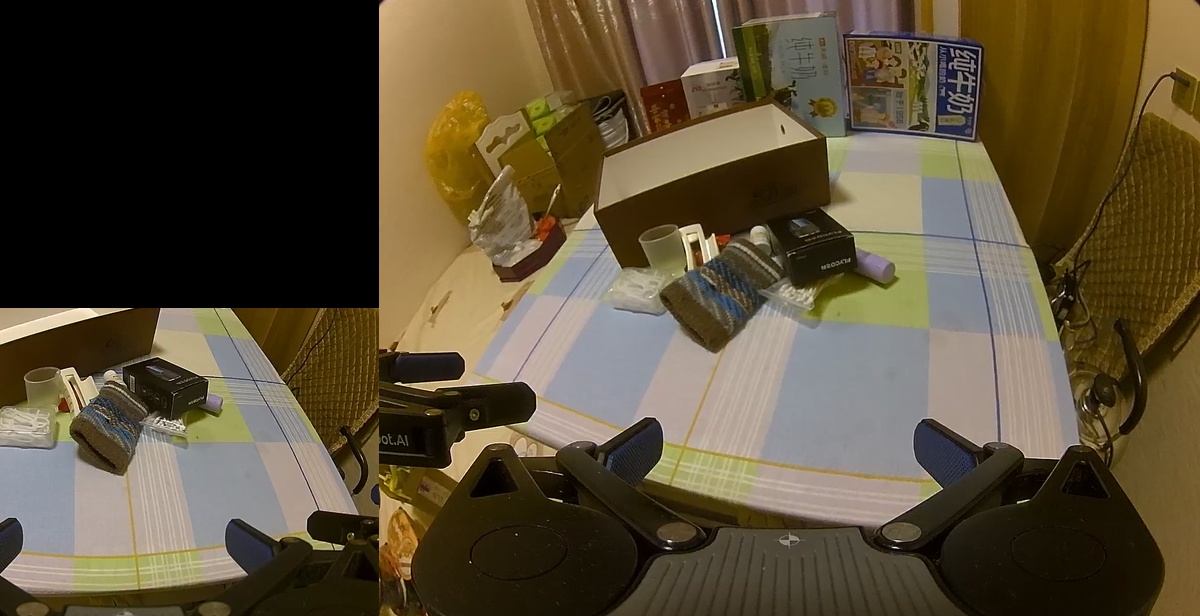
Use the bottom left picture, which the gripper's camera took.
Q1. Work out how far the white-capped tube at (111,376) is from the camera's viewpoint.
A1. about 19.7 inches

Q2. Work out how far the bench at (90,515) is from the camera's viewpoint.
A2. about 14.2 inches

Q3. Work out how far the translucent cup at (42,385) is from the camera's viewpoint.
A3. about 15.4 inches

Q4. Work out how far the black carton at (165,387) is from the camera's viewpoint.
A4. about 17.6 inches

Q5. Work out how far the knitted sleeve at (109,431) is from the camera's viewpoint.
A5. about 16.0 inches

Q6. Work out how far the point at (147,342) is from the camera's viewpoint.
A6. about 22.8 inches

